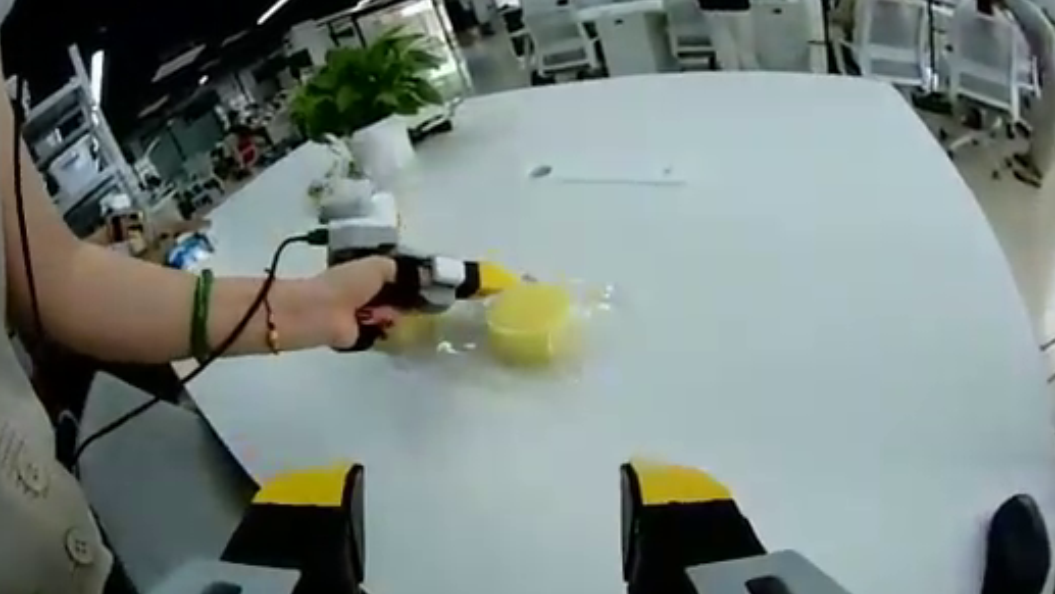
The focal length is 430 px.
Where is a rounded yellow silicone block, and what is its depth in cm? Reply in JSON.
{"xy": [531, 317], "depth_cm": 36.7}
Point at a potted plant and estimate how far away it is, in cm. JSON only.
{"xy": [372, 82], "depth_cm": 84.7}
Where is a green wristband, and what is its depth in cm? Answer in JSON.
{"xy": [198, 345], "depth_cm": 26.8}
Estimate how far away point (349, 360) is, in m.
0.468
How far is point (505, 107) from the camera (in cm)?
113.9
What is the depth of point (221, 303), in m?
0.279
